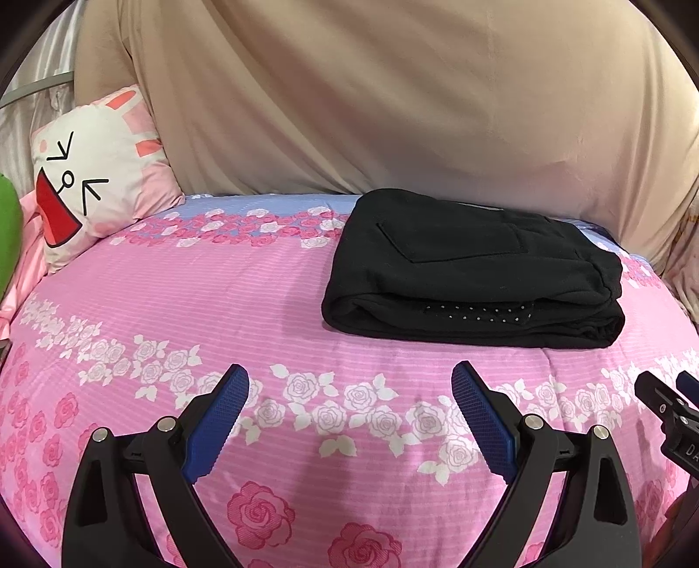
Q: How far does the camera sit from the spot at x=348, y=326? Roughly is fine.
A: 21 centimetres
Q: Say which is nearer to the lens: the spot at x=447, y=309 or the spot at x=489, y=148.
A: the spot at x=447, y=309
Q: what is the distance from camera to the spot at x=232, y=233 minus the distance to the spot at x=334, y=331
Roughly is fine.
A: 13 centimetres
